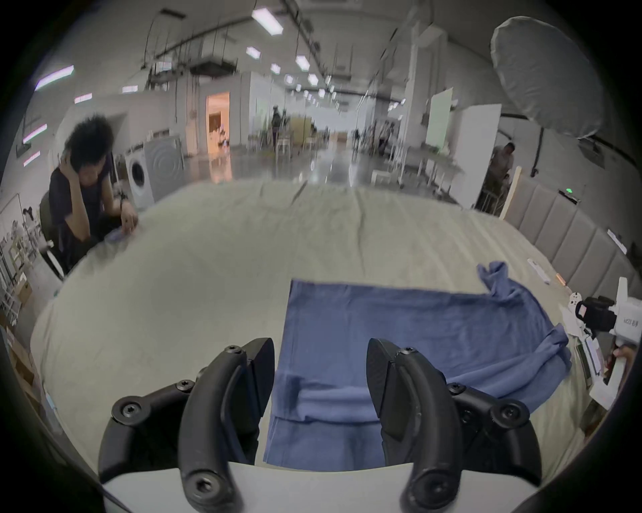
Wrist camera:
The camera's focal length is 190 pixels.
(1) Quick one: depth of the point at (382,296)? Reply in plain English.
Solution: 32.5 centimetres.
(2) Estimate how far from the lens the point at (264,241) is. Reply in plain English.
Solution: Close to 43.9 centimetres.
(3) What distance is the point at (155,284) from the camera at? Reply in plain English.
Solution: Estimated at 29.2 centimetres.
(4) From where the camera sits, does the point at (350,383) lie nearer than the point at (353,95)?
Solution: Yep.
